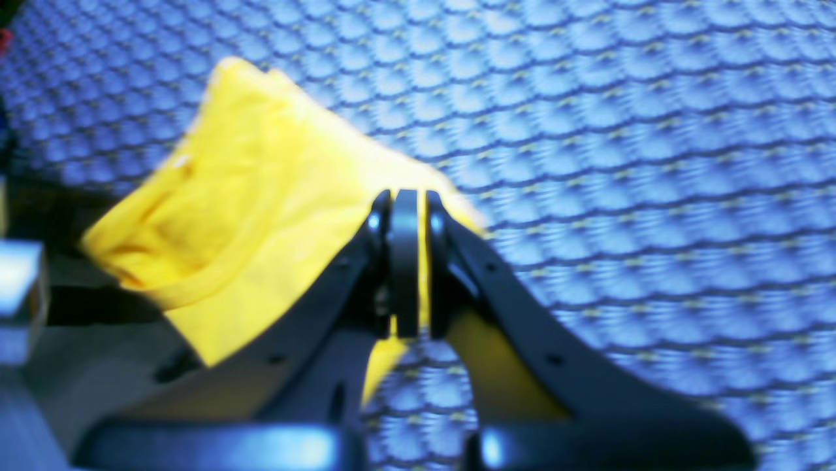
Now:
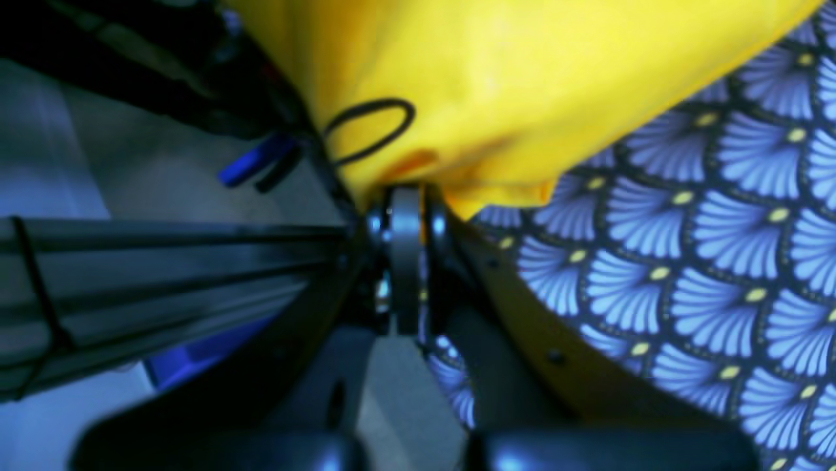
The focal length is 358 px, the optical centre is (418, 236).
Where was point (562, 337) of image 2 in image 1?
on the gripper
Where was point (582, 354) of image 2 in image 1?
on the gripper
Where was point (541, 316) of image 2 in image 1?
on the gripper
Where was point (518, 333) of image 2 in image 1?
on the gripper
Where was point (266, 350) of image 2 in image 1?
on the gripper
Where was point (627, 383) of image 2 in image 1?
on the gripper
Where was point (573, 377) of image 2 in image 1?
on the gripper
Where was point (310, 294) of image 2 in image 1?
on the gripper
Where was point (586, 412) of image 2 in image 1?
on the gripper
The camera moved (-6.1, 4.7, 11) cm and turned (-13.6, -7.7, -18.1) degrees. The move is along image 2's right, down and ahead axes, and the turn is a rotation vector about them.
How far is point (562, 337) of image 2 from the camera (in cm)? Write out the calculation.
Match in image 1: it moves with the camera, so can't triangulate
Depth by eye ≈ 6.3 cm
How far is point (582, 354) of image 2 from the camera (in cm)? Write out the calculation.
Match in image 1: it moves with the camera, so can't triangulate
Depth by eye ≈ 5.9 cm
